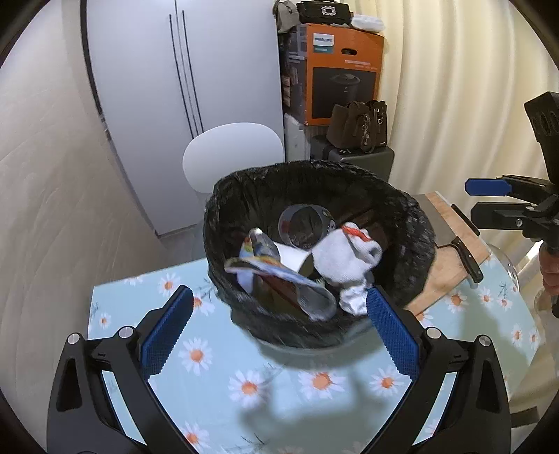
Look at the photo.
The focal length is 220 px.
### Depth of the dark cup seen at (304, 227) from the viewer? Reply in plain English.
From where the picture was taken, the dark cup seen at (304, 227) is about 37.3 cm away.

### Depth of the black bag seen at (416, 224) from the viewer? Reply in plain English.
From where the picture was taken, the black bag seen at (416, 224) is about 19.5 cm away.

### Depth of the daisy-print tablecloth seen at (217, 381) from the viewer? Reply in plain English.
From where the picture was taken, the daisy-print tablecloth seen at (217, 381) is about 25.2 cm away.

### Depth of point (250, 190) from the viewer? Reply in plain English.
From where the picture was taken, point (250, 190) is about 29.2 cm away.

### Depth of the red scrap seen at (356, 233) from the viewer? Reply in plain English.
From where the picture was taken, the red scrap seen at (356, 233) is about 26.0 cm away.

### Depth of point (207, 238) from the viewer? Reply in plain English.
From where the picture was taken, point (207, 238) is about 20.9 cm away.

